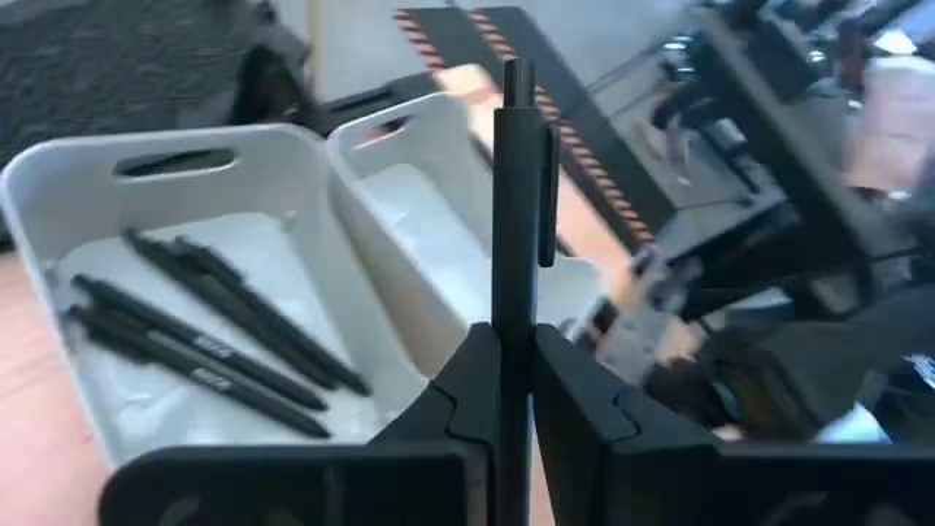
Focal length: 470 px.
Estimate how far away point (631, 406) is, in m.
0.067
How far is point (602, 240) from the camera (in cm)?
52.2
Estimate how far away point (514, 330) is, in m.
0.101
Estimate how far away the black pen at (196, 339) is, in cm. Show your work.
Actual size ≈ 14.4 cm
Endpoints: (74, 278), (326, 405)
Size in pixels = √((326 - 74)² + (405 - 278)²) = 282 px
Depth = focal length · actual size / size in pixels = 470 · 14.4 / 282 = 24.0 cm
